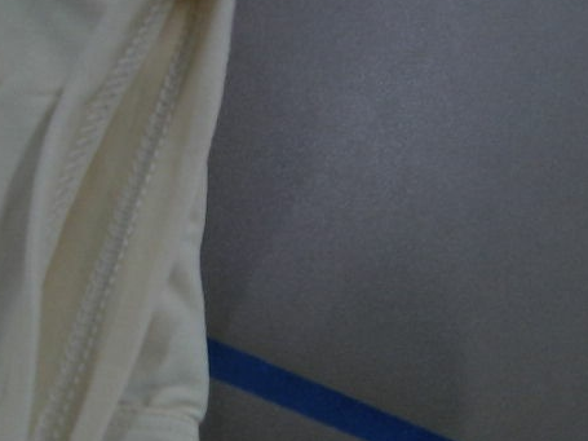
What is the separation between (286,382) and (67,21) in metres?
0.123

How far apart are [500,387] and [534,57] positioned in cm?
11.6

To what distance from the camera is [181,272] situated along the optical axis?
166 millimetres

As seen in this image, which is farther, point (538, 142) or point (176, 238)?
point (538, 142)

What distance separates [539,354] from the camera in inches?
7.74

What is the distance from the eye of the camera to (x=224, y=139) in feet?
0.592

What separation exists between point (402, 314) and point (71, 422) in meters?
0.100

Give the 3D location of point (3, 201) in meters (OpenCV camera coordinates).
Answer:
(-0.078, -0.005, 0.158)

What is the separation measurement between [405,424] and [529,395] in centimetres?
4.4

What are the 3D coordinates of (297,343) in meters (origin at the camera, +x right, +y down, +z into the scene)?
(0.001, 0.036, 0.175)

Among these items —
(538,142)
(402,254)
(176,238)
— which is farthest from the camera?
(538,142)

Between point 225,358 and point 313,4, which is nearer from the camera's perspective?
point 225,358

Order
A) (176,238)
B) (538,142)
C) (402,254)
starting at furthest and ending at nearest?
(538,142), (402,254), (176,238)

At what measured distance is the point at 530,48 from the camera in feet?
0.715

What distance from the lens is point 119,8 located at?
0.567 ft

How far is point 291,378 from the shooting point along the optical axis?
173mm

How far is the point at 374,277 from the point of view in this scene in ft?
0.609

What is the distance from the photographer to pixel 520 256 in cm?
20.1

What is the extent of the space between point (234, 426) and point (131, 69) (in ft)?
0.346

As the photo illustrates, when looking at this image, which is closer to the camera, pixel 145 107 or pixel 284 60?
pixel 145 107

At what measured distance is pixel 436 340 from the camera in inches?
7.39

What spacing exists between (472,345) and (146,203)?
110 mm

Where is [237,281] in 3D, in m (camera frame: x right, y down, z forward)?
(-0.017, 0.018, 0.173)
